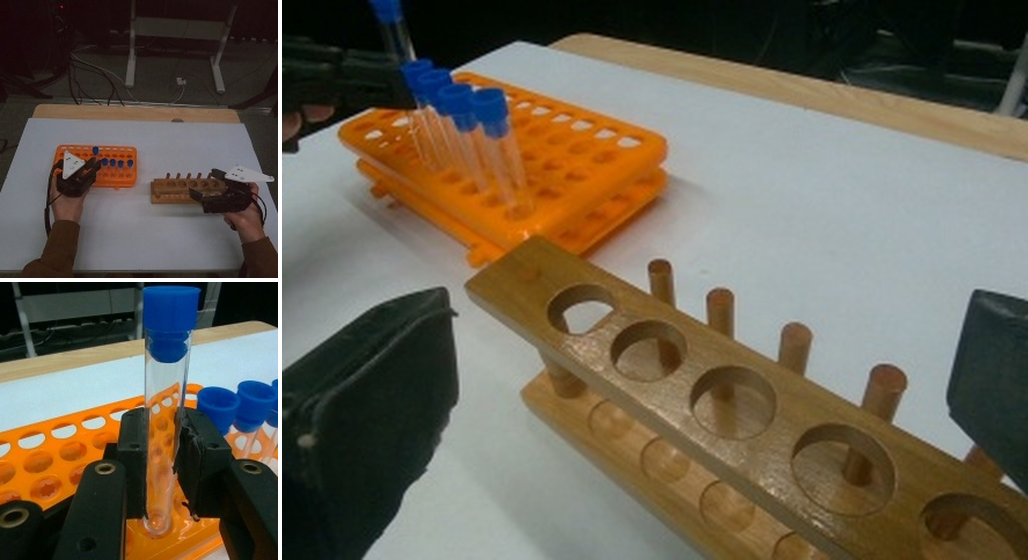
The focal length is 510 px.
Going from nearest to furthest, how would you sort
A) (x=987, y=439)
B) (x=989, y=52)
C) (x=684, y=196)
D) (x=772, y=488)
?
(x=987, y=439), (x=772, y=488), (x=684, y=196), (x=989, y=52)

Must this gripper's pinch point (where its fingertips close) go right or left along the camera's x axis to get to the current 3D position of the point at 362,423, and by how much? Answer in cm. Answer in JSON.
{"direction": "left", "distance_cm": 4.4}

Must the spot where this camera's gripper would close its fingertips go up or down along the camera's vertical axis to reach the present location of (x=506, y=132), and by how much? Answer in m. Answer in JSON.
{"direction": "up", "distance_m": 0.077}

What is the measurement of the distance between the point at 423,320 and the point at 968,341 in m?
0.084

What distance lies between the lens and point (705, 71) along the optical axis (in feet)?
1.791

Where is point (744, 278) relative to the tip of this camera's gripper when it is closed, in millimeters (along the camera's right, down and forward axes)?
(43, -7, 177)

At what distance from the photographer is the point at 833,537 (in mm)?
109

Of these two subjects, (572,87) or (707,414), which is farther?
(572,87)

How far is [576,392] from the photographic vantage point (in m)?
0.226

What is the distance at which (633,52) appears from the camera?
0.611m

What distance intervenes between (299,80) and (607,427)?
227 mm

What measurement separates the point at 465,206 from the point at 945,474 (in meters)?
0.260

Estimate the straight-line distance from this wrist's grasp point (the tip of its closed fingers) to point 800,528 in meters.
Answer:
0.056

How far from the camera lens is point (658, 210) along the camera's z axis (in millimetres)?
344

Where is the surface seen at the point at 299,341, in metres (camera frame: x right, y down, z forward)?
(-0.208, 0.036, 0.292)

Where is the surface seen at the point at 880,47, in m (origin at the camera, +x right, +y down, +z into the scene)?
(0.882, -0.911, 1.985)

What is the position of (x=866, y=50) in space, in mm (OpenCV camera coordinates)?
(823, -898, 1978)

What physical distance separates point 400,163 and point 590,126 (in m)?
0.132

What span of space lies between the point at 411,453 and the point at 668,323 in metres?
0.095

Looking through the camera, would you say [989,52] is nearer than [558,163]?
No

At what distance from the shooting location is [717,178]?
0.363 m

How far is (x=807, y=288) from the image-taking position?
27.8cm

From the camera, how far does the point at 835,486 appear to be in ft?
0.607

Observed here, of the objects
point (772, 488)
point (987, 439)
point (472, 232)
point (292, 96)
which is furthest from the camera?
point (472, 232)

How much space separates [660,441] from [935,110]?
0.392 metres

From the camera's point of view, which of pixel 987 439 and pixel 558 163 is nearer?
pixel 987 439

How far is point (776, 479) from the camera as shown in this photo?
119 millimetres
